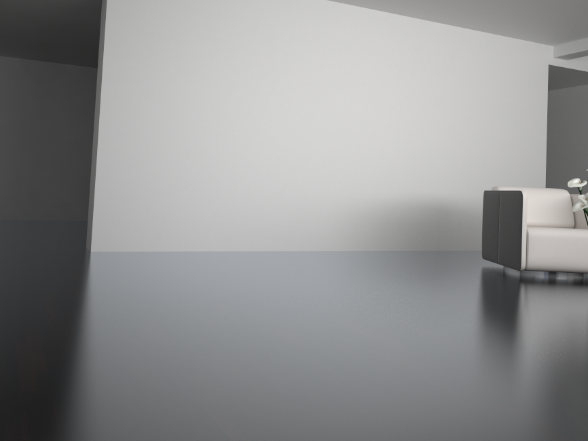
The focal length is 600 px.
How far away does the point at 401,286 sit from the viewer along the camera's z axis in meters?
3.87

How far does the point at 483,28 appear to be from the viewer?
6556 mm

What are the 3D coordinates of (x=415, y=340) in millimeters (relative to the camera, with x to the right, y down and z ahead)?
(487, 477, 2464)

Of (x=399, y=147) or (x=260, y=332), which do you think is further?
(x=399, y=147)

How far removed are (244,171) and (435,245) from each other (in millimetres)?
2349

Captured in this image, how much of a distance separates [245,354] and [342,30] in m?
4.49

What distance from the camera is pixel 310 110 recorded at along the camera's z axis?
579cm

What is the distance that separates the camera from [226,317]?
2.73m

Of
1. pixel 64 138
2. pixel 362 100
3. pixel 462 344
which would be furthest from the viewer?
pixel 64 138

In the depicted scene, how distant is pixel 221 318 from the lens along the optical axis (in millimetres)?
2693

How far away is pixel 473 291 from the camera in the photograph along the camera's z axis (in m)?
3.81

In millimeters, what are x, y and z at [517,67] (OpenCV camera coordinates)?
(2651, -1809, 6939)

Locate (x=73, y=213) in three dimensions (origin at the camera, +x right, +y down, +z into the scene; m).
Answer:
(-3.19, -0.11, 8.69)

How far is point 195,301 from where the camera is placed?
3055 millimetres

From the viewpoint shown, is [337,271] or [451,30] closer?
[337,271]

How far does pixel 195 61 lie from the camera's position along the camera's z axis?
5.26 meters

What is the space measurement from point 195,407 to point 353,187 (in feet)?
15.1

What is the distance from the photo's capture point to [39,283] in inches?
132

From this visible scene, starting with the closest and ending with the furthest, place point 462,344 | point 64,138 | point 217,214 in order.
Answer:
point 462,344 < point 217,214 < point 64,138

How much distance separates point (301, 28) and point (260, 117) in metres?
0.99

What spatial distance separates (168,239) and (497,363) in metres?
3.60

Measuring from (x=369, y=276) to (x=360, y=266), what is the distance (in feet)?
1.73

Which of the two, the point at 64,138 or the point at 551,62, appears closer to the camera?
the point at 551,62
